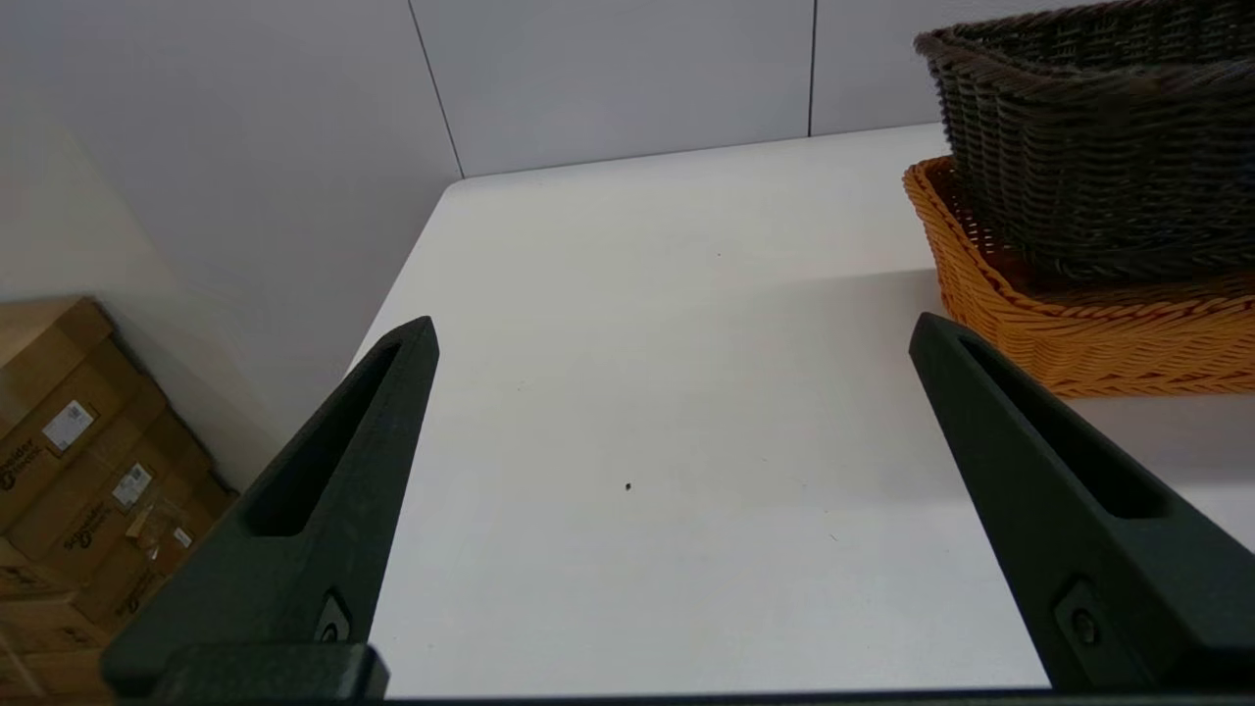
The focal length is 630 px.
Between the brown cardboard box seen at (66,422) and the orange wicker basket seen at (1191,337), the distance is 119.8cm.
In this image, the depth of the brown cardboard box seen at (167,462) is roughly 103.9cm.
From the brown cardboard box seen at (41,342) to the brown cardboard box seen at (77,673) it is 57.6cm.
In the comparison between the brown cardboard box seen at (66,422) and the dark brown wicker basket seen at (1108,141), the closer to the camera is the dark brown wicker basket.
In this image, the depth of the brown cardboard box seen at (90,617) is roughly 91.2cm.
